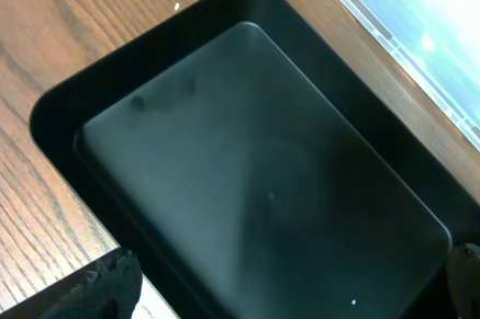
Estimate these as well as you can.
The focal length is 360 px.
In a straight line, how far is the empty black tray at 266,161 from the fingertips, in millimetres?
169

